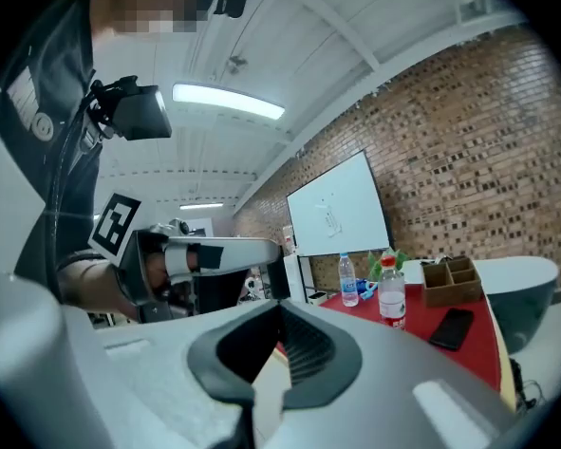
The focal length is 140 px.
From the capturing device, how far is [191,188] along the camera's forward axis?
3.415 m

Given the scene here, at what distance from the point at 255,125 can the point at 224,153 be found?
2.913 ft

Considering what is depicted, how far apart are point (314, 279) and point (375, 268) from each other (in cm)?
189.5

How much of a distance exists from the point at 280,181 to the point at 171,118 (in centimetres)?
203.4

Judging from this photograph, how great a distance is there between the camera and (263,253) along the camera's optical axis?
0.142 m

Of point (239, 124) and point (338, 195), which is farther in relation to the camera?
point (239, 124)

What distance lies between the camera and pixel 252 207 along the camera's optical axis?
3.811 metres

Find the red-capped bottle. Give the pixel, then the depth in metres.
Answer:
(390, 293), 0.256 metres

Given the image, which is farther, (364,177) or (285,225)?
(285,225)

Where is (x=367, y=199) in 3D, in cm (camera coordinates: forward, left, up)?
(115.6, -77.9, 22.4)

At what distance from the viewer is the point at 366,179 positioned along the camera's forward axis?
1143mm

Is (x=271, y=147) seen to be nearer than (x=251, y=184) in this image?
Yes

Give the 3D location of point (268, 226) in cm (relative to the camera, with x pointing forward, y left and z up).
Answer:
(322.7, 28.0, -4.2)

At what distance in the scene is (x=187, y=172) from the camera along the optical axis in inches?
107.53

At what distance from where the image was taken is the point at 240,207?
458.4 cm

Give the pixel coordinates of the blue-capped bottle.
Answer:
(348, 279)

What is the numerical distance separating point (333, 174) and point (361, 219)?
0.557 metres

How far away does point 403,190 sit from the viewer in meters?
1.105

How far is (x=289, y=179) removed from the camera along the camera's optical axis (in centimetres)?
249.0
